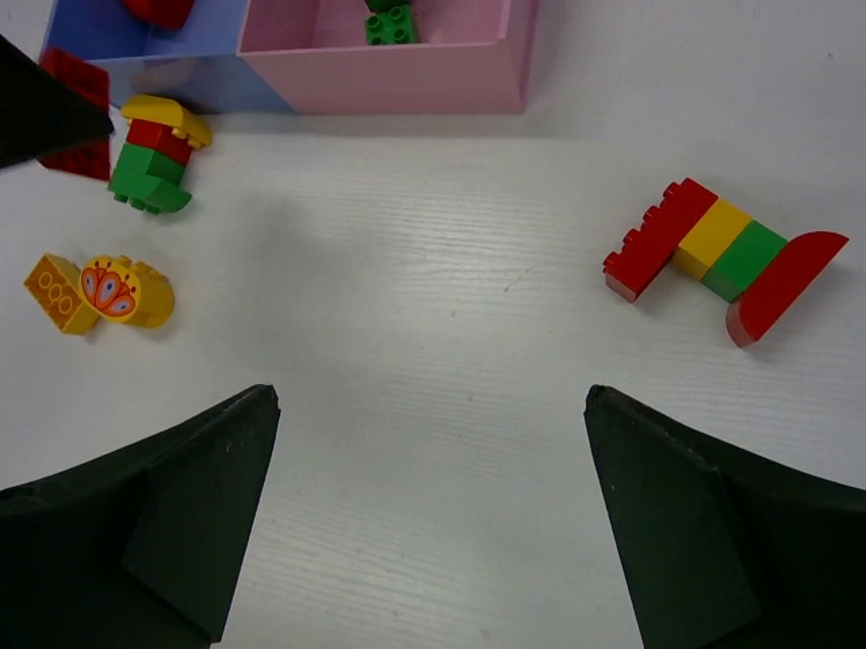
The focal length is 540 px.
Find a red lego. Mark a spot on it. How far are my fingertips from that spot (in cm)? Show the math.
Where the fingertips would meet: at (428, 397), depth ≈ 14.9 cm
Red lego: at (807, 253), depth ≈ 24.7 cm
Ahead = object depth - fingertip depth = 24.7 - 14.9 = 9.8 cm
Right of the fingertips ≈ 17.8 cm
Down from the fingertips ≈ -5.3 cm
Total distance = √(ahead² + right² + down²) = √(9.8² + 17.8² + (-5.3)²) = 21.0 cm
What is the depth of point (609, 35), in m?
0.326
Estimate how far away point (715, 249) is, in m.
0.260
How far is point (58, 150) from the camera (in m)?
0.259
